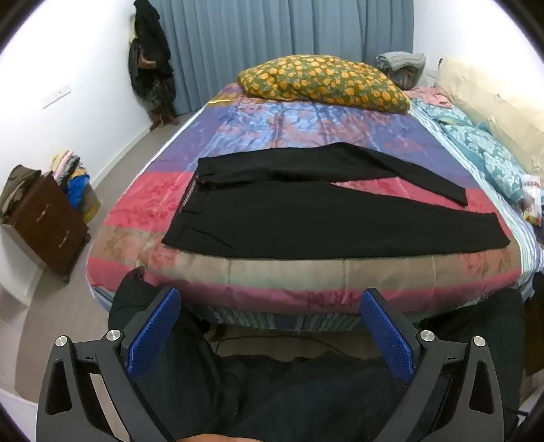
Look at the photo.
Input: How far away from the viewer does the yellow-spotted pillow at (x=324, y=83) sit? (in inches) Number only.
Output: 38.3
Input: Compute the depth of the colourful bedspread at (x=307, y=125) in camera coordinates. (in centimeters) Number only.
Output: 83.3
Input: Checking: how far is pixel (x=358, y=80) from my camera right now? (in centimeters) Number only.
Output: 93.3
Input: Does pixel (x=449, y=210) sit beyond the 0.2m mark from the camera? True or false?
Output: True
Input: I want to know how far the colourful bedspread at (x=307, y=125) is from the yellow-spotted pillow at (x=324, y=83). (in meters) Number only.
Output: 0.397
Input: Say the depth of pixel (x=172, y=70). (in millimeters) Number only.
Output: 1860
